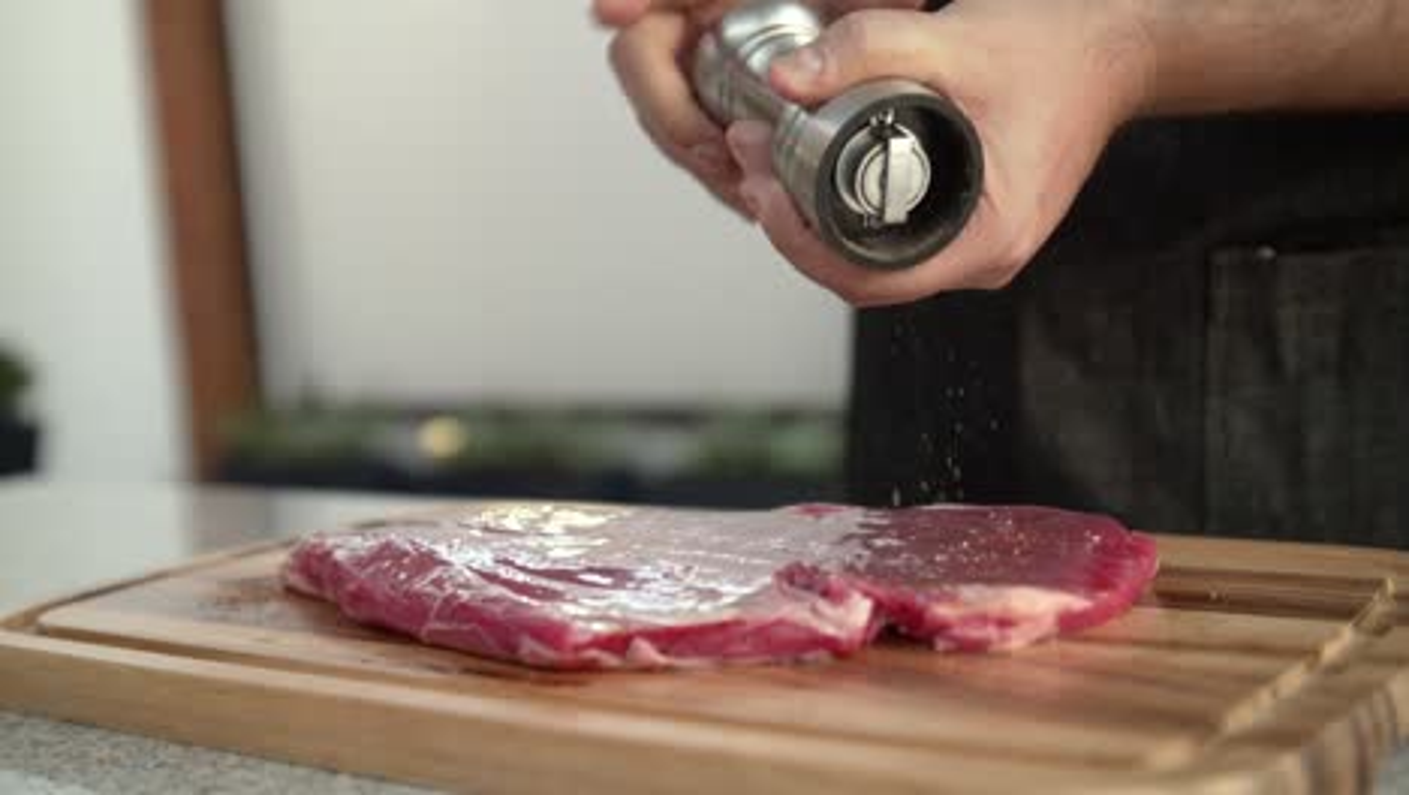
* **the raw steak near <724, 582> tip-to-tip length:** 26.0 cm
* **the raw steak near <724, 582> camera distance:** 75.4 cm
